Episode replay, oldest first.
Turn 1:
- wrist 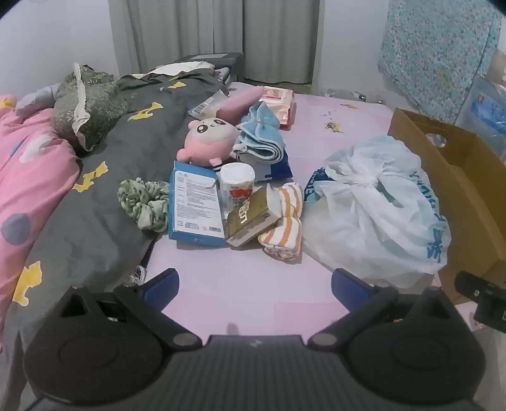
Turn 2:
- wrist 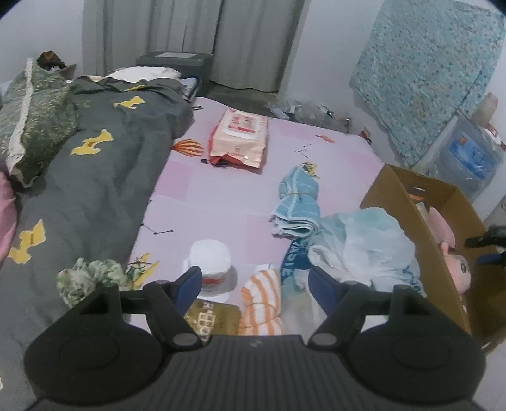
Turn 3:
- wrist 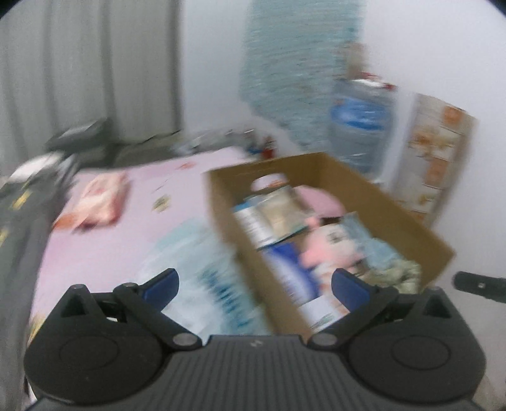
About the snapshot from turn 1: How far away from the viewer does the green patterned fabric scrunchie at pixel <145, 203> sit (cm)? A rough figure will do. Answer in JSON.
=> {"estimate_cm": 29}
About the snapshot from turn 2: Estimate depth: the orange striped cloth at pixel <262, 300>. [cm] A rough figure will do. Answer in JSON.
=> {"estimate_cm": 25}
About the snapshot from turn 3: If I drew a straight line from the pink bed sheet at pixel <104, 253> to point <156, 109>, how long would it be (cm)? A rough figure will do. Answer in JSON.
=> {"estimate_cm": 214}
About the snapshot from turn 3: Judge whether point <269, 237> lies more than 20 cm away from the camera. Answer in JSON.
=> {"estimate": true}
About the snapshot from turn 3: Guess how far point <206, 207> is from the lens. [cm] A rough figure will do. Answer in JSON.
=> {"estimate_cm": 52}
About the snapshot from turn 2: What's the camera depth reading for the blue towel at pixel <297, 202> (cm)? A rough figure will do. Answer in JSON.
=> {"estimate_cm": 38}
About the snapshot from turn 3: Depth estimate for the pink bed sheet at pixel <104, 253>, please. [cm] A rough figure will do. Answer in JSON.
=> {"estimate_cm": 39}
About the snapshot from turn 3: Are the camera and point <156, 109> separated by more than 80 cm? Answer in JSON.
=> {"estimate": true}
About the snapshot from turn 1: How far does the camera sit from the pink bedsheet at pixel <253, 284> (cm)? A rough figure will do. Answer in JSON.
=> {"estimate_cm": 27}
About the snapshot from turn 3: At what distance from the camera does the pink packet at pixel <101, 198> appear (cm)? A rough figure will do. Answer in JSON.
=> {"estimate_cm": 45}
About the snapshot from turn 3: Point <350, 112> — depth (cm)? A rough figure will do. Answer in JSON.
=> {"estimate_cm": 72}
